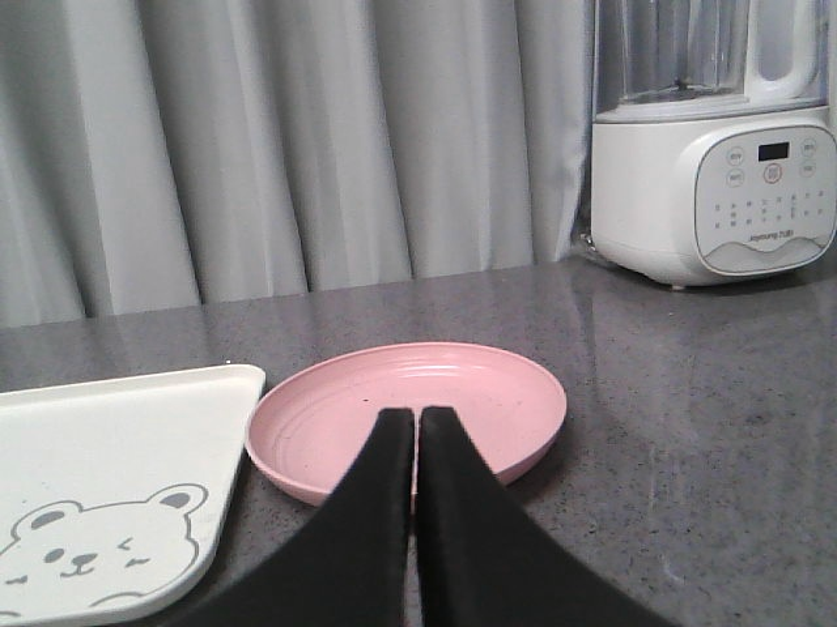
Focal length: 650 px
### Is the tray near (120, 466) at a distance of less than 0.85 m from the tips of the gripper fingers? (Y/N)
Y.

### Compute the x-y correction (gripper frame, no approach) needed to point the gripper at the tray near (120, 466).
Left by 0.186 m, then down by 0.180 m.

